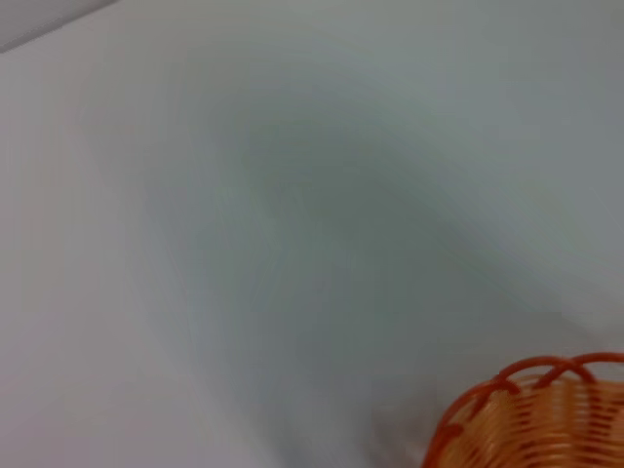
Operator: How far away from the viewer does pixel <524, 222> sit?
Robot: Close to 27.6 cm.
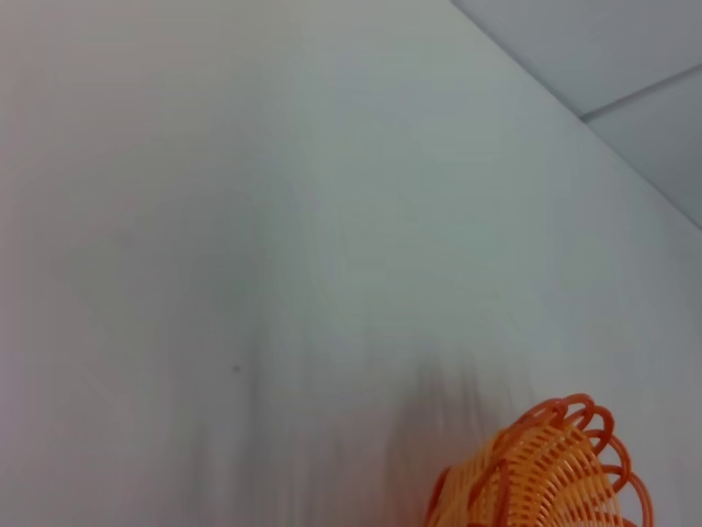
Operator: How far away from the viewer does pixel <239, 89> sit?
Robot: Close to 23.5 cm.
